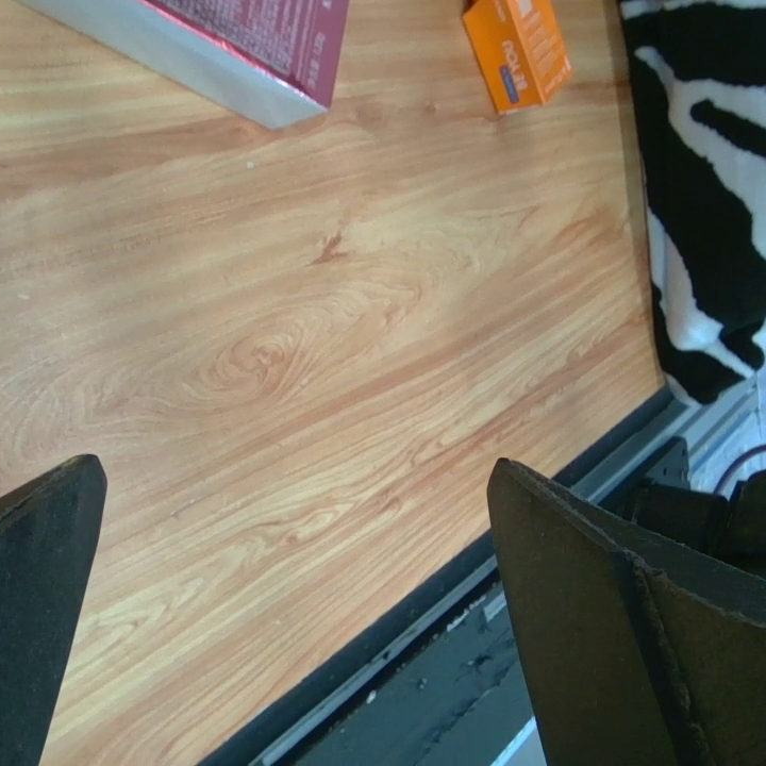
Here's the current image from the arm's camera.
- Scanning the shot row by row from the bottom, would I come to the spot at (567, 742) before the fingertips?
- yes
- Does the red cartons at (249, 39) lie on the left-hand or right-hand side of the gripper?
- left
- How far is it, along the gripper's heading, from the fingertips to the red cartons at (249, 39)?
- approx. 7.2 in
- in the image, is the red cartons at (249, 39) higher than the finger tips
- yes
